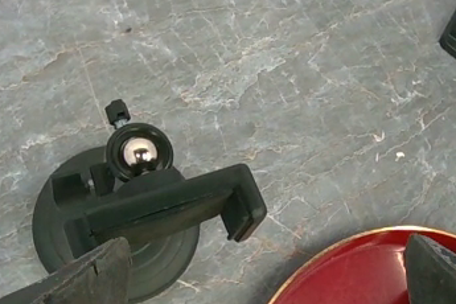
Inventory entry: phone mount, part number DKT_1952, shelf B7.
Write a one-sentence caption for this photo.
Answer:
A black mount with a round base sits near a gold-rimmed red dish on a grey marbled surface.
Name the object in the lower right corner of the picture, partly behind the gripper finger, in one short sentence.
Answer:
It is a shiny red plate or shallow dish with a gold rim.
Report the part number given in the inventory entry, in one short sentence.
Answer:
The part number is DKT_1952.
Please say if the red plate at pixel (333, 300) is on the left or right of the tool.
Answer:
Right, that's it.
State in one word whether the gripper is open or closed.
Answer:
Open.
